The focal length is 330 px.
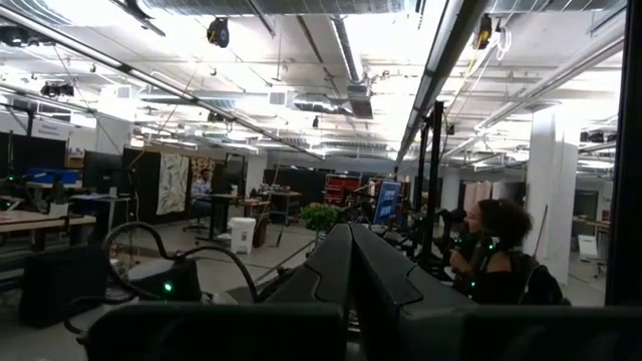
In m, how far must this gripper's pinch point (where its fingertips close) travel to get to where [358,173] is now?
5.35

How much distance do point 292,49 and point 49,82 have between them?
3900 mm

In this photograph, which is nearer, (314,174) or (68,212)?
(68,212)

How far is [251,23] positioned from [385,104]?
2487 millimetres

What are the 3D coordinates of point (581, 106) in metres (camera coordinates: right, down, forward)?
(3.468, -1.026, 4.307)

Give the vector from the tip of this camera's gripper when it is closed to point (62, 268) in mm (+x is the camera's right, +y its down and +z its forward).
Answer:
(-2081, 658, 2443)

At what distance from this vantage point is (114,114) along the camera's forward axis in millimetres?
5112

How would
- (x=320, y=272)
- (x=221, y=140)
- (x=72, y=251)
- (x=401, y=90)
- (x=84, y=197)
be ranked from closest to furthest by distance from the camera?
(x=320, y=272) < (x=72, y=251) < (x=84, y=197) < (x=401, y=90) < (x=221, y=140)

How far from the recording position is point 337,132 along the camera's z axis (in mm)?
5509

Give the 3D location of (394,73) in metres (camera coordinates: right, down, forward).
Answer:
(0.925, -1.412, 4.177)

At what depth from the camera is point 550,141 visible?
14.324 feet

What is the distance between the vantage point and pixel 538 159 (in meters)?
4.51

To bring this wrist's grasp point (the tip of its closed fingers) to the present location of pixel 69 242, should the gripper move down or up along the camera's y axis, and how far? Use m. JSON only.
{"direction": "down", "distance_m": 0.545}

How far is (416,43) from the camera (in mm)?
3458

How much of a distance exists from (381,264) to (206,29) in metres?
4.09

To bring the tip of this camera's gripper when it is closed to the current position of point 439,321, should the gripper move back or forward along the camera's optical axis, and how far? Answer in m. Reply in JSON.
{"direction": "back", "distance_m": 0.065}

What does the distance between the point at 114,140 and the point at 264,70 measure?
2.64m

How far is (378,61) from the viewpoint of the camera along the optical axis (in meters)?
3.98

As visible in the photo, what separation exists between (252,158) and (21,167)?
9.982 feet

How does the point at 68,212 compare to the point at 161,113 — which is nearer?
the point at 68,212

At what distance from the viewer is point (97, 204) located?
3351mm

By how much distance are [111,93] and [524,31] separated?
565.5 centimetres

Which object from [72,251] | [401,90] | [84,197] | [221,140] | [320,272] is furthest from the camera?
[221,140]

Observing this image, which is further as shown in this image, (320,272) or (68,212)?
(68,212)

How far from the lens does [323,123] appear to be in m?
5.51

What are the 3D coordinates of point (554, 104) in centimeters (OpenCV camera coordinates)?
(316.3, -107.2, 439.2)

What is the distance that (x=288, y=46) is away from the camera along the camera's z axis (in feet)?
12.72
